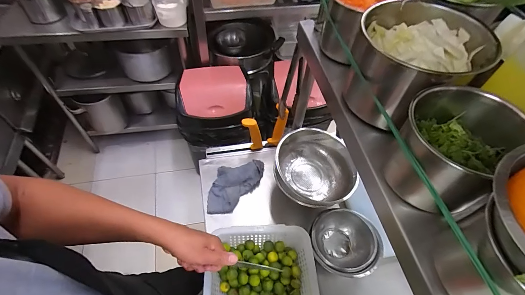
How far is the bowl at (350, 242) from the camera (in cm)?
65.8
